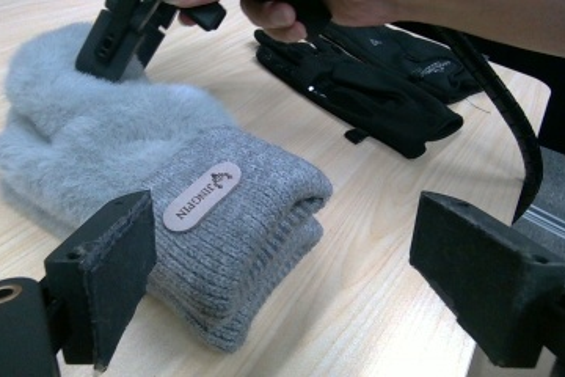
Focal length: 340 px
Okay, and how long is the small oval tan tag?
Somewhere around 1.6 inches.
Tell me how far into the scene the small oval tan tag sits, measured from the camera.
About 5.8 inches.
